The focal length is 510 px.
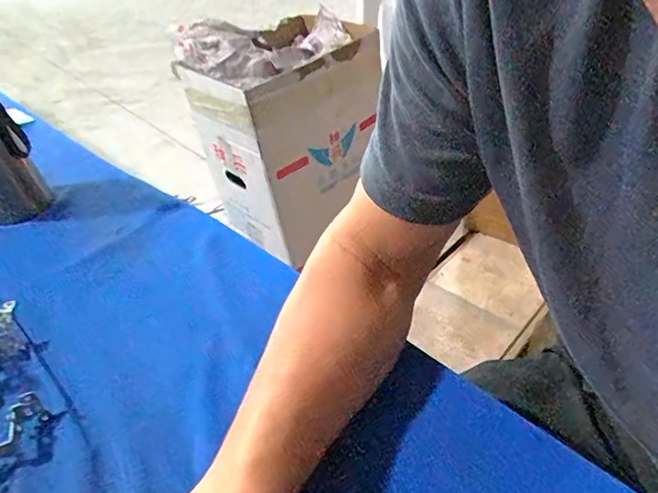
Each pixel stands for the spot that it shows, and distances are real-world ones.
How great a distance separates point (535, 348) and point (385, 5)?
0.996 metres

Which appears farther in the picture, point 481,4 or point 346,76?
point 346,76

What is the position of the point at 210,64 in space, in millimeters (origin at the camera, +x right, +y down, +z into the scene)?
(-271, -418, 1195)

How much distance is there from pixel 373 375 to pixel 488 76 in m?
0.213

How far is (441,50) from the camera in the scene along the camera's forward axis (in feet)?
0.880

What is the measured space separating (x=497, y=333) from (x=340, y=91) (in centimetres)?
64.4

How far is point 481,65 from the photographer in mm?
254

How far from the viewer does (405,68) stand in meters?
0.295

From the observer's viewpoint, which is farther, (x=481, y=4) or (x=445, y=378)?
(x=445, y=378)

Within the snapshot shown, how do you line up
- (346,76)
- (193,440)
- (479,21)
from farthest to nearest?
1. (346,76)
2. (193,440)
3. (479,21)

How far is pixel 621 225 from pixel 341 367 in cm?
19.4

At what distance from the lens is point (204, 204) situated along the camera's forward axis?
1925 millimetres

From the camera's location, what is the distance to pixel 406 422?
356 millimetres

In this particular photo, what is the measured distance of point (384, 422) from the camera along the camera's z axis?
35.4 centimetres

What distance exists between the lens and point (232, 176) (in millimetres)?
1276

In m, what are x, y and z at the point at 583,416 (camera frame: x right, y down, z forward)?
(0.219, 0.147, 0.427)

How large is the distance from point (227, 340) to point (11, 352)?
0.261 meters

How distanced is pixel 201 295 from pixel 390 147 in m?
0.403

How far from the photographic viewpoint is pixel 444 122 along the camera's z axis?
0.294m

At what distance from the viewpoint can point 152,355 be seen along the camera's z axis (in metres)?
0.615

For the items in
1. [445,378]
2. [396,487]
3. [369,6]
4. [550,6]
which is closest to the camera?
[550,6]

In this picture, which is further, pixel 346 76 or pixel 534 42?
pixel 346 76

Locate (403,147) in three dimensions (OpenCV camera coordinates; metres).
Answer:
(0.046, -0.062, 0.315)
